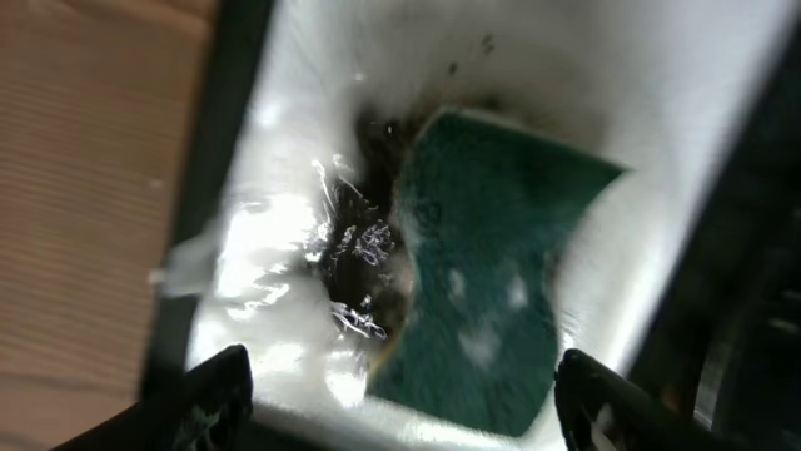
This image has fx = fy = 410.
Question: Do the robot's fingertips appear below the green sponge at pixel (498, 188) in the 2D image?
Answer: yes

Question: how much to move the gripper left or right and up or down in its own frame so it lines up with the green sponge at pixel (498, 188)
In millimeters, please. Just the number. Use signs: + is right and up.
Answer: 32, 25

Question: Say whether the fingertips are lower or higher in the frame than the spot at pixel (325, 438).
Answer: higher

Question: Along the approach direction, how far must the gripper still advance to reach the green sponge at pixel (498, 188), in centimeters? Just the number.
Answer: 5.4

